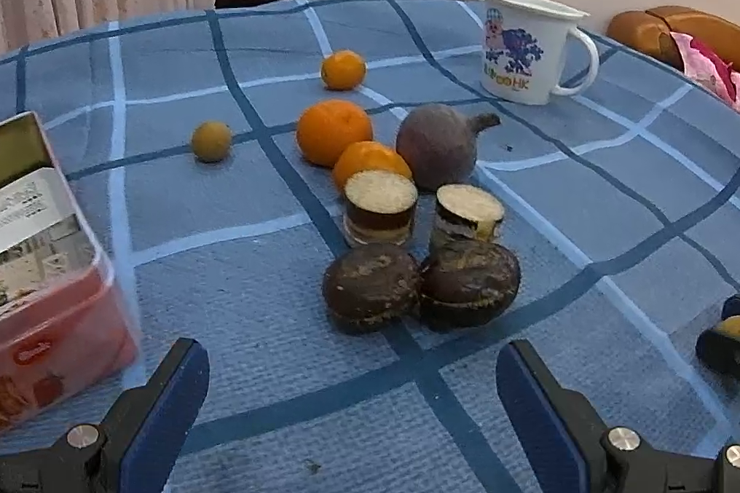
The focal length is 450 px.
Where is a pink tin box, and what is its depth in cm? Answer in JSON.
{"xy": [68, 336], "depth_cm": 13.1}
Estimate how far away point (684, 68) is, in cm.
172.5
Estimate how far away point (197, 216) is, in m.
0.234
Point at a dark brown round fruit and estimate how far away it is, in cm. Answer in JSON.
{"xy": [371, 284], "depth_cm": 16.7}
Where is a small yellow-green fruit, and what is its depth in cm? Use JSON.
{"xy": [213, 136], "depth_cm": 27.3}
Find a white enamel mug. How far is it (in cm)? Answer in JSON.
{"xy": [525, 34], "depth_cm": 34.7}
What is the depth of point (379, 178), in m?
0.215
